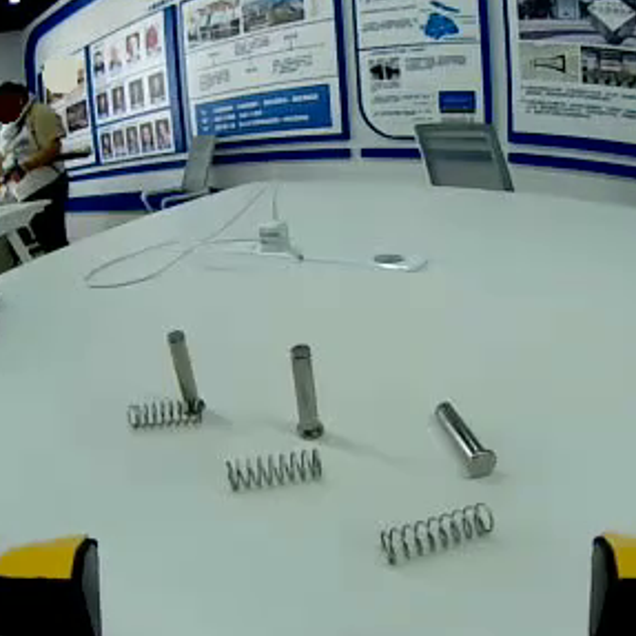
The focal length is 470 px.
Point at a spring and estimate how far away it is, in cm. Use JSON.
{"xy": [282, 468], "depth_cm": 24.4}
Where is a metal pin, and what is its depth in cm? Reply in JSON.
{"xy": [479, 462], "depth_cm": 23.2}
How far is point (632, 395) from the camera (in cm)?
28.5
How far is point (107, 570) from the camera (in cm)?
18.2
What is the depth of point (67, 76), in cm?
315.0
